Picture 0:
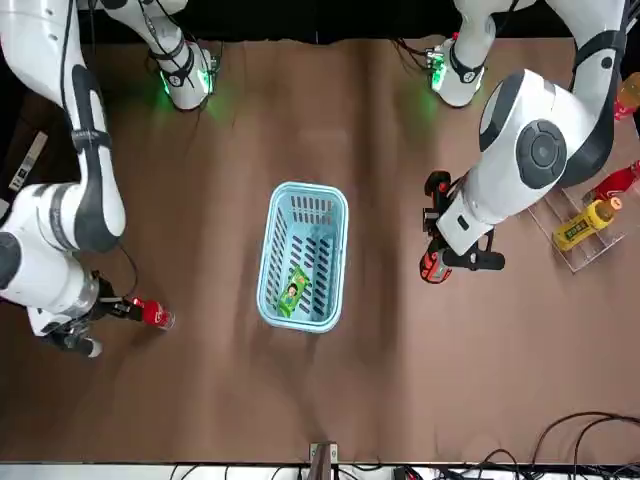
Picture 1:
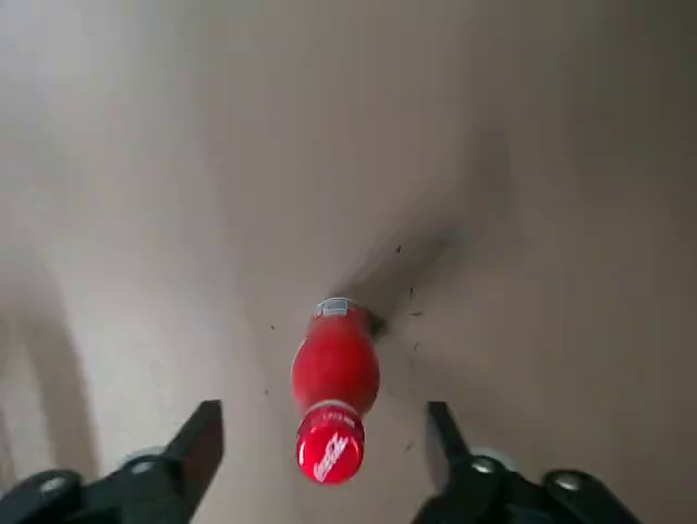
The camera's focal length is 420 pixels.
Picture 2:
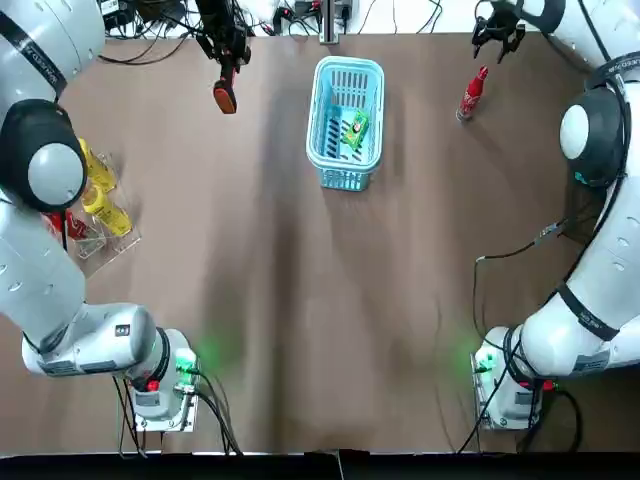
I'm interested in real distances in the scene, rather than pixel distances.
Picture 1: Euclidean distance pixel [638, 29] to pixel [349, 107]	22.9 cm
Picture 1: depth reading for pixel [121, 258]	34.3 cm
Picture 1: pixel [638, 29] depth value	32.2 cm
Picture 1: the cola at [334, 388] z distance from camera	20.3 cm
